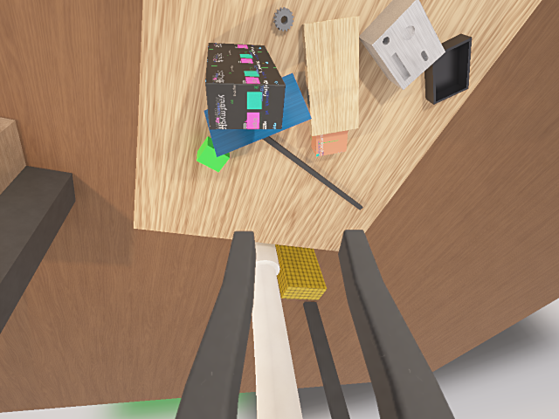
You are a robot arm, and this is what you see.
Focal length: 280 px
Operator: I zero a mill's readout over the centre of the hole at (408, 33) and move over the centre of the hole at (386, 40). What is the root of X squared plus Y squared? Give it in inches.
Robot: 1
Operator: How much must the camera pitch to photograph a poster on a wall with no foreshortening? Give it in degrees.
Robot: 47
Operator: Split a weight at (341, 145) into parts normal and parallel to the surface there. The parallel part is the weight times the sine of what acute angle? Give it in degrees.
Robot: 0
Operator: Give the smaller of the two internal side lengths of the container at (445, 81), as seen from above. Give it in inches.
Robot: 2
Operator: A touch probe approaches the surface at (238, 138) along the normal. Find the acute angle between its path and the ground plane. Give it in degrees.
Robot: 29
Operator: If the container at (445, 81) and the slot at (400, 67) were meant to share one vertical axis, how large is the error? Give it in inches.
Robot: 4
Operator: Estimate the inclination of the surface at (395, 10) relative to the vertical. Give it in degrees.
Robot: 0
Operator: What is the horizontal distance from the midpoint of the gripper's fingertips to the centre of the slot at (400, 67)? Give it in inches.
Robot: 8
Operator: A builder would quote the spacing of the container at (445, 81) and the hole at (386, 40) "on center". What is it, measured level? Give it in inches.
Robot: 6
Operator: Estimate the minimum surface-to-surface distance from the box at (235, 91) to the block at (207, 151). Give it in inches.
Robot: 4
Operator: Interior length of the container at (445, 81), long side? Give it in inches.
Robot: 3
